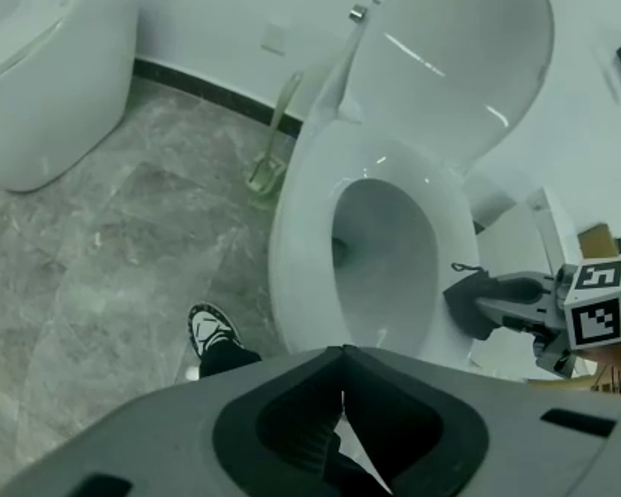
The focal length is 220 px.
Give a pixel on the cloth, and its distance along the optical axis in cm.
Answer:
(467, 302), 27.2 cm

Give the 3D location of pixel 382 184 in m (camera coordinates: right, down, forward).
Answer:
(0.131, -0.118, 0.387)

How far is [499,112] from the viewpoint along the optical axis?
1.010ft

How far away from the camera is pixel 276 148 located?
0.848 m

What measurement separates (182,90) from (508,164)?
4.589ft

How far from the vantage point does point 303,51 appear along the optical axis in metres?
0.577

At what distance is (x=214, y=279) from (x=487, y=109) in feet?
2.478

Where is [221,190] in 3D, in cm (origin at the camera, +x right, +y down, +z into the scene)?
(-29.0, -18.5, 70.0)

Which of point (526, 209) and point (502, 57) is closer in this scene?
point (502, 57)

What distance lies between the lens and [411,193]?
392 mm

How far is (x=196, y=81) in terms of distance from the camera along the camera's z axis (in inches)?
29.19

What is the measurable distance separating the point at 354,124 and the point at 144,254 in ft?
2.014

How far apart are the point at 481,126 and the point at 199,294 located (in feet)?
2.526

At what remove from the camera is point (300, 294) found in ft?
0.755

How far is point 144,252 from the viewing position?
55.8 centimetres

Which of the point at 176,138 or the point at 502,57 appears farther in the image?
the point at 176,138

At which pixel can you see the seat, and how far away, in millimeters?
(297, 255), 242 millimeters

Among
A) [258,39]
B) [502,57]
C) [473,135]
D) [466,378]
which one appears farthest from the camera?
[258,39]

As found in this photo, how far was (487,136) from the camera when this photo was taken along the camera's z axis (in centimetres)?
35.0
